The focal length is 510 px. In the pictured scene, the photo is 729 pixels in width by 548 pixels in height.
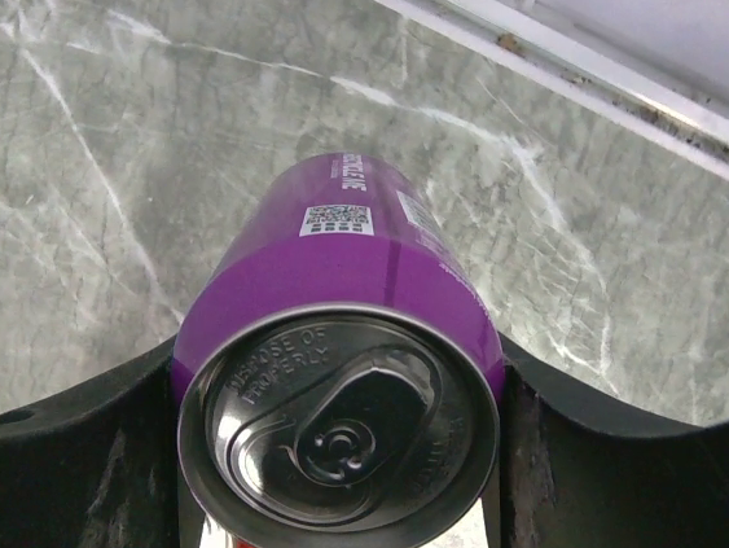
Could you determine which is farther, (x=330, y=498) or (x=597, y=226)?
(x=597, y=226)

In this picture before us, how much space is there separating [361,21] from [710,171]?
0.17 meters

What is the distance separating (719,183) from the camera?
9.11 inches

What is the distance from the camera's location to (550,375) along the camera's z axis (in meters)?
0.10

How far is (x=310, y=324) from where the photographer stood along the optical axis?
92 mm

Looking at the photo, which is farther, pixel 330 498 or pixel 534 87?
pixel 534 87

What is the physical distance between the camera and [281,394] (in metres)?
0.10

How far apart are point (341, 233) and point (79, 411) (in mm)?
55

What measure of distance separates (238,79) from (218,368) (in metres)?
0.18

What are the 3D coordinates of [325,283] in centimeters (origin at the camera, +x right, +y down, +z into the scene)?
(-0.7, 0.2, 9.4)

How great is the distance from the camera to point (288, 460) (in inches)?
3.85

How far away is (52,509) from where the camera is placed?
68 mm

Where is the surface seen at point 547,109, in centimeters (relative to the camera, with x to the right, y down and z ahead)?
(8.4, -7.6, 23.1)

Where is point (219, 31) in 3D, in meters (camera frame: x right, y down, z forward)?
(-0.067, -0.113, 0.234)

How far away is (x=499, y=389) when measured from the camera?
0.10m

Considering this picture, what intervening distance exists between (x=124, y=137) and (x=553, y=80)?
0.20 meters

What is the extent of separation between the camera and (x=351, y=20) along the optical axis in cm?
23.1

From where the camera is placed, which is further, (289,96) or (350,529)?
(289,96)

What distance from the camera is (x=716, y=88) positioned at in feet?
0.86

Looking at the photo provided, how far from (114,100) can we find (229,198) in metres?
0.07

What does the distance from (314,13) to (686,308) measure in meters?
0.22
